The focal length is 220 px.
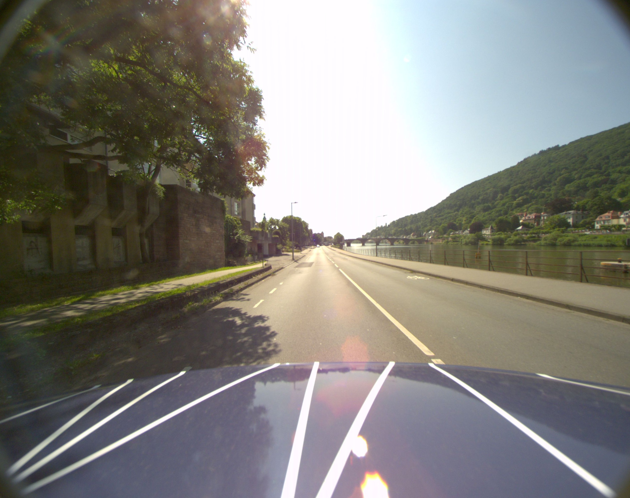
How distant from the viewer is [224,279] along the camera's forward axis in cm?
1080

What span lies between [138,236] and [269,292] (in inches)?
300

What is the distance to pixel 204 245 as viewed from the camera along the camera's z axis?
15115 millimetres

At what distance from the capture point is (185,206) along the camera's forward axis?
13.2 metres

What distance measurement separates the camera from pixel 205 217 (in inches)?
606

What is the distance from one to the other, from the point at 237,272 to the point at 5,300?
30.8 ft

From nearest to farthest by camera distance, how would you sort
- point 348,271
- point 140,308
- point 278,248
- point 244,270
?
point 140,308
point 348,271
point 244,270
point 278,248

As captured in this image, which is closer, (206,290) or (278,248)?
(206,290)

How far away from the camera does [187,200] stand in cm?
1334

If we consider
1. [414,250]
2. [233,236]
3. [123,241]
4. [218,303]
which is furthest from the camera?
[233,236]

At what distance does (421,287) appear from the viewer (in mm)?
9007

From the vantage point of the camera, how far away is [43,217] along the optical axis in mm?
6537

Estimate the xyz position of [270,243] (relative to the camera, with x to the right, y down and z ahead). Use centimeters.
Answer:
(-913, -113, 4612)

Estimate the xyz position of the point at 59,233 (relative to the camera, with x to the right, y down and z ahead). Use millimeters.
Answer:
(-8591, -509, 7573)

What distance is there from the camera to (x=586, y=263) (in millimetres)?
7166

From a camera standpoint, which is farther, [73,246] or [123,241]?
[123,241]

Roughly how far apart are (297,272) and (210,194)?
10.6 m

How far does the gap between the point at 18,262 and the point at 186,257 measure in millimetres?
6660

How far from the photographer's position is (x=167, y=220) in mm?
12358

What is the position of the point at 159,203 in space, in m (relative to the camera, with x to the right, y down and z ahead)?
(-8.08, -2.35, 11.68)

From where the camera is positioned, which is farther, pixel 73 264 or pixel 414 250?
pixel 414 250

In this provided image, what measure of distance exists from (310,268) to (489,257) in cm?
1193

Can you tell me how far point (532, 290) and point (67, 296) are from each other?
582 inches
